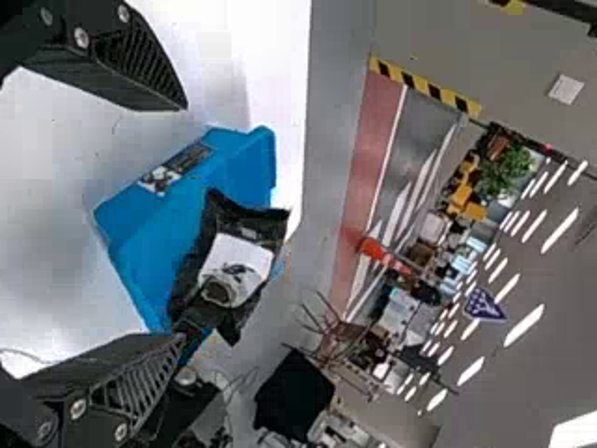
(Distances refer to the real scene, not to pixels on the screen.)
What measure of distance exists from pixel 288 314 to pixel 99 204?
3.778 meters

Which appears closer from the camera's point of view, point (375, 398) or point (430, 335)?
point (375, 398)

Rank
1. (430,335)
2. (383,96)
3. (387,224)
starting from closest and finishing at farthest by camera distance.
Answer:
(383,96) → (387,224) → (430,335)

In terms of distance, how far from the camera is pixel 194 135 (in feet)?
1.635

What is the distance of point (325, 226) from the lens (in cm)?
373.4

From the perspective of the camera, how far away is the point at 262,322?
3583 mm

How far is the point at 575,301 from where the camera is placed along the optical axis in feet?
14.844

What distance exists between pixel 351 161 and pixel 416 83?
100.6cm

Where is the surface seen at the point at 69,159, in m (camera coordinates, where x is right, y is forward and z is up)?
(-0.207, 0.382, 0.059)

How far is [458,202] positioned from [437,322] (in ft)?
9.444

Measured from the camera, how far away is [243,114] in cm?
55.7

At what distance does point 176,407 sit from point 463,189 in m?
8.787

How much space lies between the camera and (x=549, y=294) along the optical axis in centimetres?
539.7

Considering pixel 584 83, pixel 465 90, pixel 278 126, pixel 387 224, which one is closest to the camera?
pixel 278 126

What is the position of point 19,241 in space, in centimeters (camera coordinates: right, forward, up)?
(-25.1, 38.1, -1.6)

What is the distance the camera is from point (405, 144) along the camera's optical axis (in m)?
4.552

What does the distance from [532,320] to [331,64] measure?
4909 mm

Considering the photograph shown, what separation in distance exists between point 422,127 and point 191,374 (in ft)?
12.373

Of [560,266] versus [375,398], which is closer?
[560,266]

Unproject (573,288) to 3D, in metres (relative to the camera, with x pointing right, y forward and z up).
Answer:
(3.428, 4.751, -0.805)

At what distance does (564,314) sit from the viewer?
4628 millimetres

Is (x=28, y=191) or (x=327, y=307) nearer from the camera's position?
(x=28, y=191)

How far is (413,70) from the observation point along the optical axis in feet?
8.161
